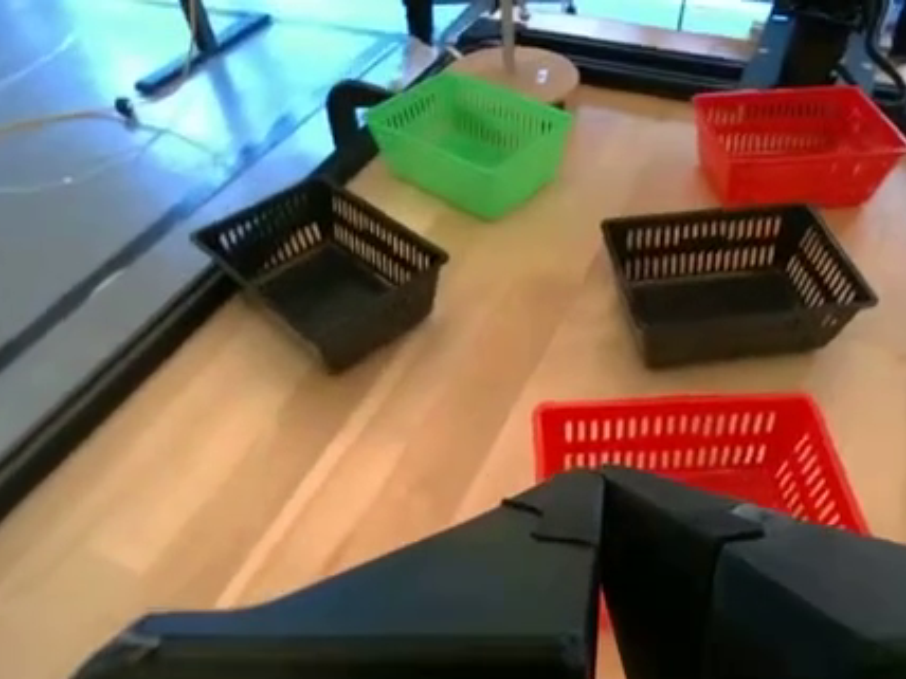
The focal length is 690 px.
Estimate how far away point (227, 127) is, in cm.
243.8
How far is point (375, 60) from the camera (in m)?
2.832
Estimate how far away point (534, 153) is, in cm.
57.5
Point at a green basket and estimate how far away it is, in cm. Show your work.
Location: (470, 138)
Edges: (376, 108), (554, 176)
Span in the image = √((554 − 376)² + (176 − 108)²) = 191 px
True span ≈ 16.9 cm
Depth = focal length × true span / span in the image = 690 × 16.9 / 191 = 61.1 cm
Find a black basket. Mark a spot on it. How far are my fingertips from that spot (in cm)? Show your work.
Where the fingertips would meet: at (589, 507), depth ≈ 11.0 cm
Black basket: at (316, 252), depth ≈ 53.5 cm
Ahead = object depth − fingertip depth = 53.5 − 11.0 = 42.5 cm
Right of the fingertips ≈ -17.4 cm
Down from the fingertips ≈ -12.4 cm
Total distance = √(ahead² + right² + down²) = √(42.5² + (-17.4)² + (-12.4)²) = 47.6 cm
